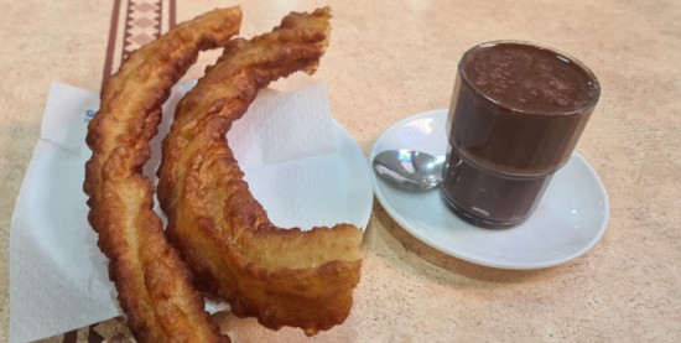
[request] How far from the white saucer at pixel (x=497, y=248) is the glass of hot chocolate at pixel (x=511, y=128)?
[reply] My estimate is 2.7 in.
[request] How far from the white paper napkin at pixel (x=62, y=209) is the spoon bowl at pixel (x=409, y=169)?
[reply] My estimate is 7.8 in.
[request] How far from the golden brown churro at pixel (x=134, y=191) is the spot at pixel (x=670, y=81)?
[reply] My estimate is 16.2 in.
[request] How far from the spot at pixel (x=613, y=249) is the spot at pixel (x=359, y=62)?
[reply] My estimate is 9.4 in.
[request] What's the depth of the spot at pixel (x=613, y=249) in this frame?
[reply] The camera is 20.7 in from the spot at pixel (x=613, y=249).
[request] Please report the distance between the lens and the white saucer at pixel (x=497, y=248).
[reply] Its depth is about 19.9 in.
